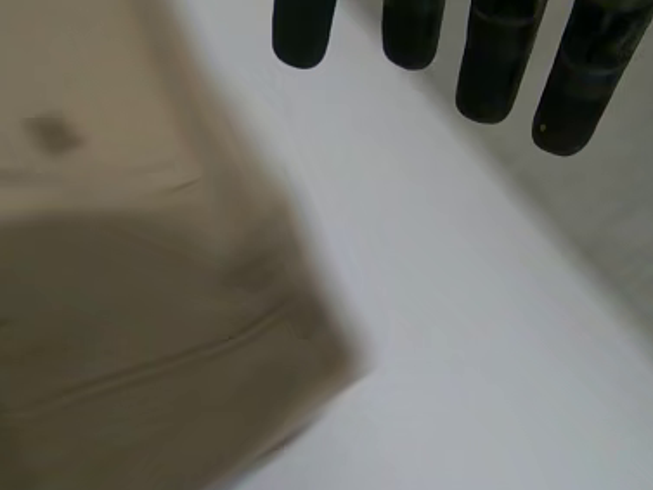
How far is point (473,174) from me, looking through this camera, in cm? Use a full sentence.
As far as I can tell, point (473,174) is 65.3 cm from the camera.
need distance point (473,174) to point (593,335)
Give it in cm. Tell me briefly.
Point (473,174) and point (593,335) are 18.0 cm apart.
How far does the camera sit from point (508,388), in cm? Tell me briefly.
Point (508,388) has a depth from the camera of 48.9 cm.
